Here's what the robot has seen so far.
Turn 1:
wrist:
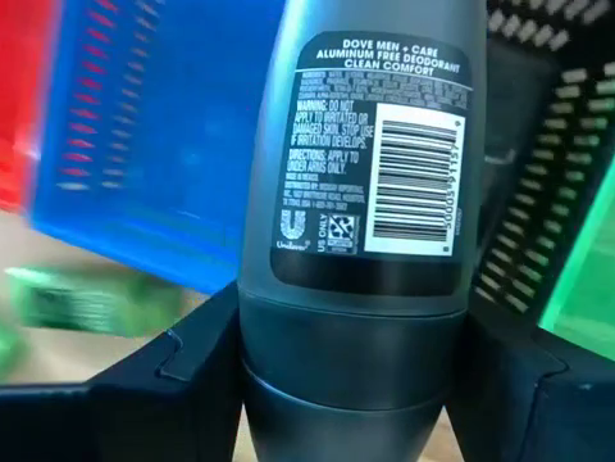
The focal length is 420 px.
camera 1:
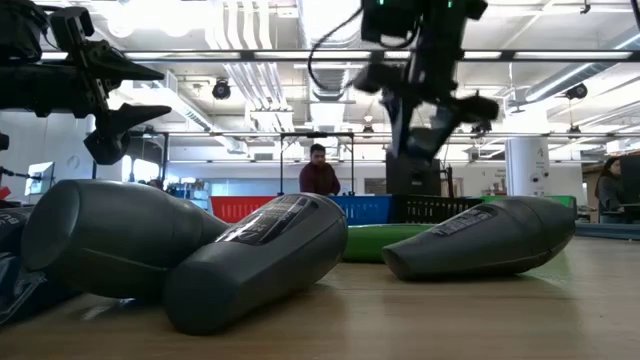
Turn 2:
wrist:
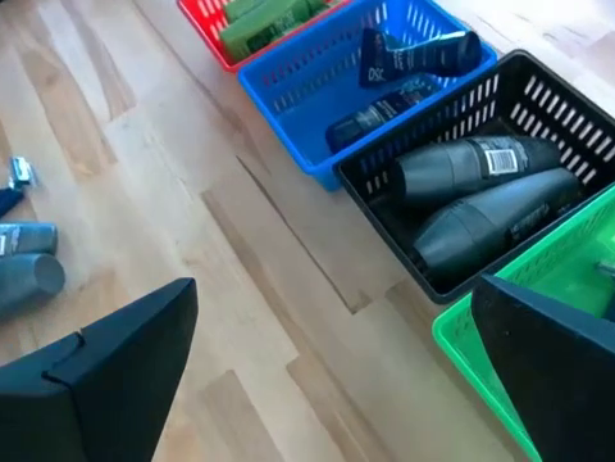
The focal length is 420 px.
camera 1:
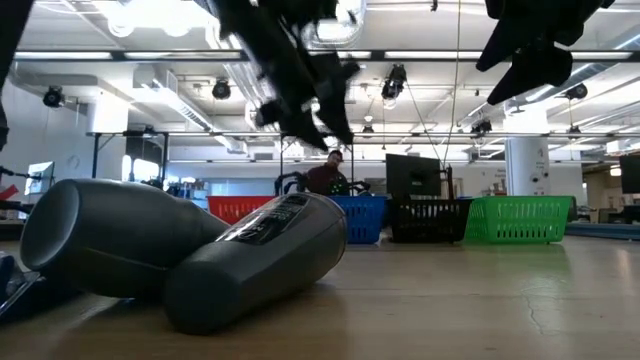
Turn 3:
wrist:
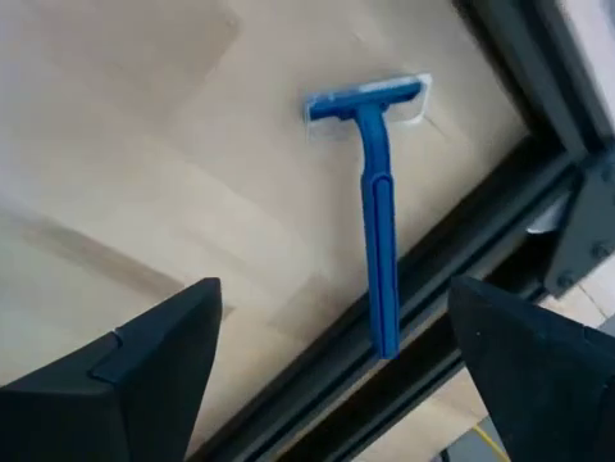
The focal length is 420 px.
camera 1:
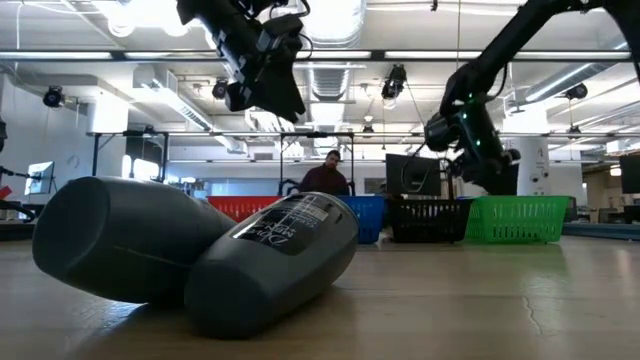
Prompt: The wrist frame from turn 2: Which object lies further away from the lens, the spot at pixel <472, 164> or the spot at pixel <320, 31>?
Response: spot at pixel <320, 31>

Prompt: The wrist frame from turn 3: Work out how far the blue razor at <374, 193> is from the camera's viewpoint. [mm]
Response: 140

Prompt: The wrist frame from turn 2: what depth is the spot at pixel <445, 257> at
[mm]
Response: 247

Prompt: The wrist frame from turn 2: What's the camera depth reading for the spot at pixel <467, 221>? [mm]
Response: 248

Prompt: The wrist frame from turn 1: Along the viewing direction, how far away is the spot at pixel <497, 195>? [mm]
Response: 191

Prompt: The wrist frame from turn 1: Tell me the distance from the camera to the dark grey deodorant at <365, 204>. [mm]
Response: 65

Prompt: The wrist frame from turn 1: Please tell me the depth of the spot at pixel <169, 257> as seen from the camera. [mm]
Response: 187

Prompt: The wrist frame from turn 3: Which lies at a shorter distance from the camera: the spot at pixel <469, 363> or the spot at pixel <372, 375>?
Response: spot at pixel <469, 363>

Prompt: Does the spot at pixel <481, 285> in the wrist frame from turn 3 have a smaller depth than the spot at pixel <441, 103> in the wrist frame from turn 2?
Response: Yes.

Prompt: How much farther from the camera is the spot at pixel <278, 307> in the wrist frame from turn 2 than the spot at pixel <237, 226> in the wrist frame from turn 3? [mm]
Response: 136

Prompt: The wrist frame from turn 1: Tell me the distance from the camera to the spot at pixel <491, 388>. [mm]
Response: 72

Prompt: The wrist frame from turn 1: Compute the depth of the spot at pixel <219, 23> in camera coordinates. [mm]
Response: 206

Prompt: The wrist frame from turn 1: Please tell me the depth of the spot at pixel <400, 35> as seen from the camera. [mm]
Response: 64

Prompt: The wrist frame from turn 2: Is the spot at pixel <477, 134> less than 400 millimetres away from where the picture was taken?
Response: Yes.

